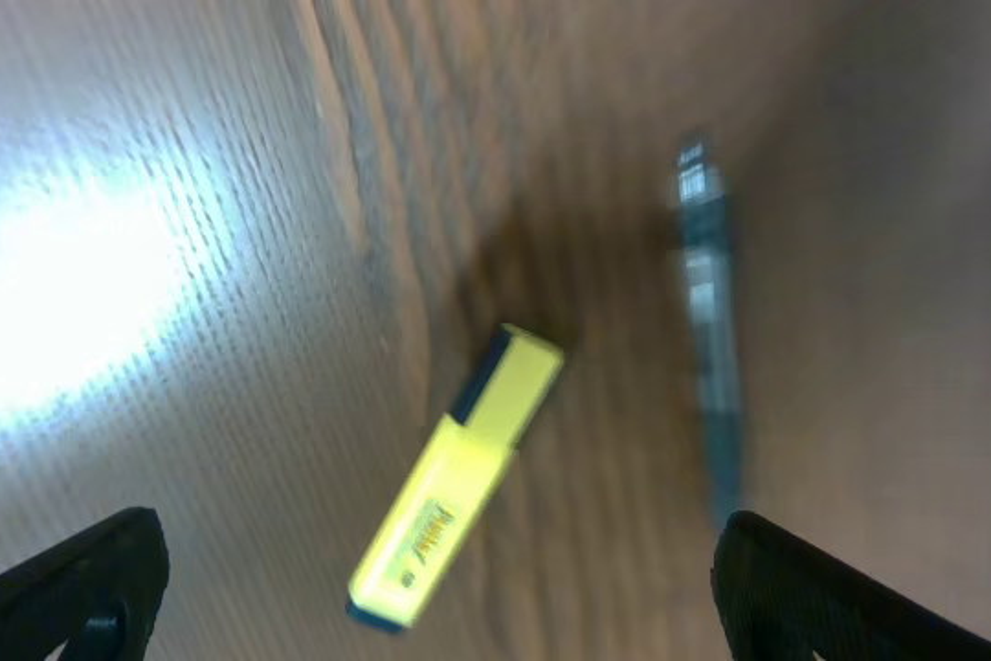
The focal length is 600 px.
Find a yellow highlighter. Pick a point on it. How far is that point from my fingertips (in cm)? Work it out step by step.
Where the fingertips would meet: pixel (429, 541), depth ≈ 9.5 cm
Yellow highlighter: pixel (470, 450), depth ≈ 19.2 cm
Ahead = object depth - fingertip depth = 19.2 - 9.5 = 9.7 cm
Right of the fingertips ≈ 1.2 cm
Down from the fingertips ≈ 0.5 cm
Straight-line distance = sqrt(ahead^2 + right^2 + down^2) = sqrt(9.7^2 + 1.2^2 + 0.5^2) = 9.8 cm
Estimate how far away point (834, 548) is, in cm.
22.4
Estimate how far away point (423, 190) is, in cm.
18.0
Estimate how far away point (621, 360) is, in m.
0.199
